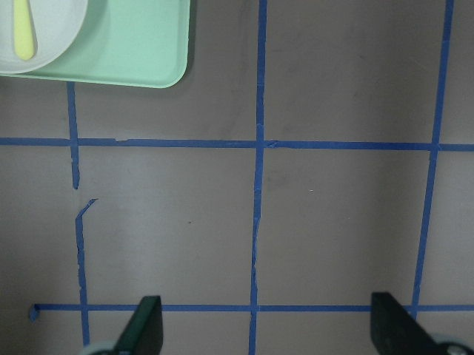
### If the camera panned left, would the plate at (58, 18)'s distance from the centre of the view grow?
no

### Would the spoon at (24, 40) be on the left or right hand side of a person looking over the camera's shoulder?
left

